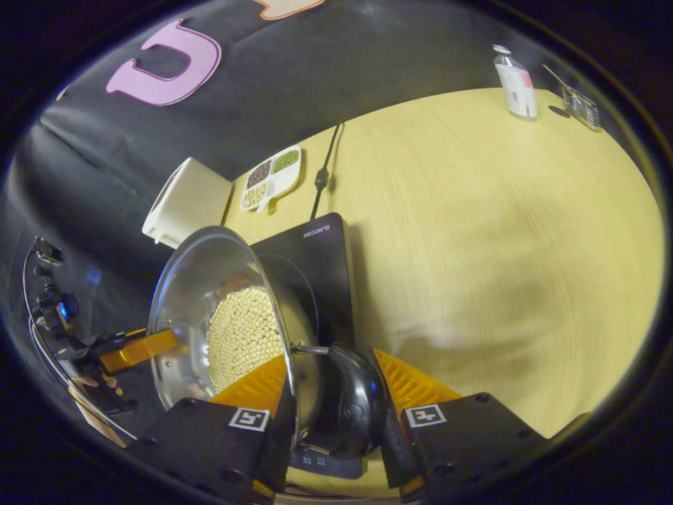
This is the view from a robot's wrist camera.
Of pixel (266, 166) and pixel (321, 331), which is a longer way from the camera?
pixel (266, 166)
How far does pixel (266, 166) sit from pixel (445, 137), in mm? A rough figure will do. Number only.
329
how far between pixel (517, 191) and pixel (249, 120)
Use mm. A rough figure will do. Number only.
455
